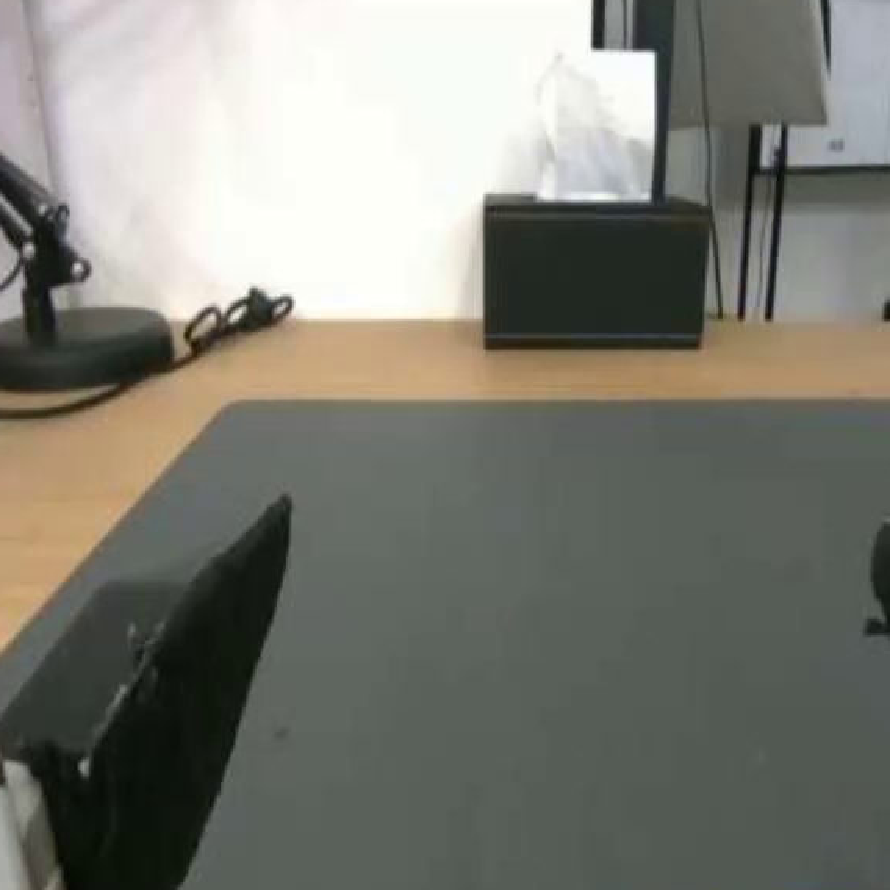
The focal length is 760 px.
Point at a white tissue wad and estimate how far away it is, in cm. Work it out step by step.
Location: (596, 96)
Edge pixels: (541, 126), (654, 126)
Size in pixels = 654 - 541 = 113 px
Physical size: about 10.2 cm
Distance = focal length * physical size / size in pixels = 760 * 10.2 / 113 = 68.6 cm
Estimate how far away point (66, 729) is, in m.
0.08
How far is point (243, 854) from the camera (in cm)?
20.8
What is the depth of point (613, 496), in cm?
41.2
